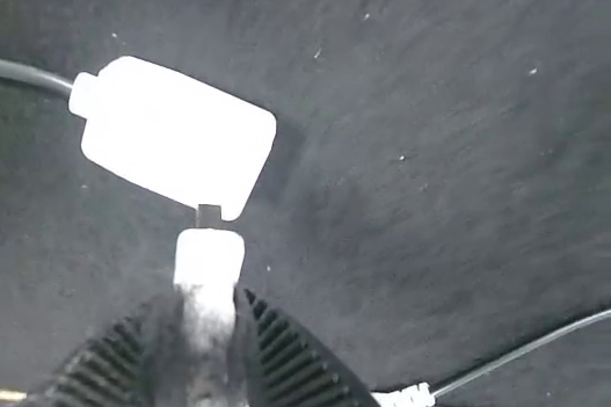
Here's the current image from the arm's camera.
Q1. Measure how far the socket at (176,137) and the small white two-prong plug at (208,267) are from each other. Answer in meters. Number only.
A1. 0.038

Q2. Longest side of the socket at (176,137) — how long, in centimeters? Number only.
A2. 5.7

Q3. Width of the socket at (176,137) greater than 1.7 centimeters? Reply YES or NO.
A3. YES

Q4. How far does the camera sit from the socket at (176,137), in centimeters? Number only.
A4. 14.1

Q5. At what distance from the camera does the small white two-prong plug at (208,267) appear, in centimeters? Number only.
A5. 12.5

